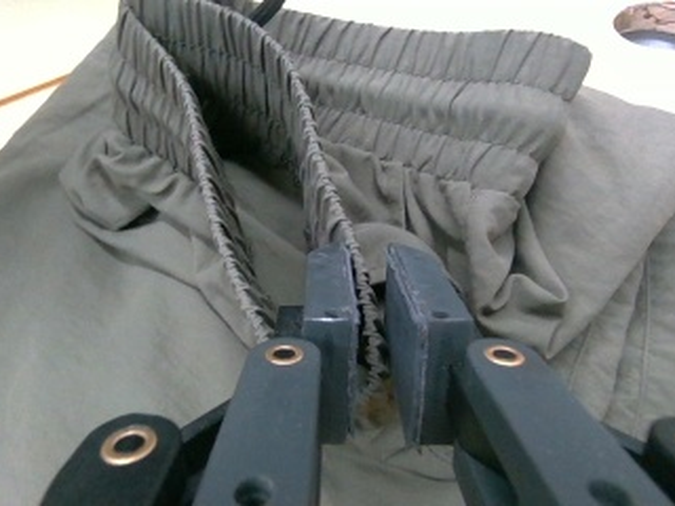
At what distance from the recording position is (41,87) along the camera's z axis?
30.0cm

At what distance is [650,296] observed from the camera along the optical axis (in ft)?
0.51

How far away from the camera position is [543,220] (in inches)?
5.82

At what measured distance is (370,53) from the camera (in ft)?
0.60

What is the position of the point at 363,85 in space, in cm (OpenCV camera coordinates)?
(1.0, -6.6, 18.1)

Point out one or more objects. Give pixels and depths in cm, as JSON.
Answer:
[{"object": "elastic waistband", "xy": [429, 64], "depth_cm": 17.3}]

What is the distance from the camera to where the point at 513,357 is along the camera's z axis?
7.1 centimetres

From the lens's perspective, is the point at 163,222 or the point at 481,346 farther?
the point at 163,222

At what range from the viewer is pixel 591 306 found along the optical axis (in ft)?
0.42

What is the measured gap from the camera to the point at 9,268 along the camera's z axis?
17.5 cm

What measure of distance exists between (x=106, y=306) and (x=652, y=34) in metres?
0.30

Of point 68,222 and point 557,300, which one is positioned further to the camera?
point 68,222

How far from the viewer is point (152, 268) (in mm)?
171

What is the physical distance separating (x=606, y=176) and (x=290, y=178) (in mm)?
117

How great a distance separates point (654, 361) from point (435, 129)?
10.3cm

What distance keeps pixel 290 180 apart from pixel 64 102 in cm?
14.2

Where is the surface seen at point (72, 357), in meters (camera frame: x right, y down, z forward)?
(-0.089, 0.035, 0.150)

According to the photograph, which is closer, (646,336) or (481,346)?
(481,346)
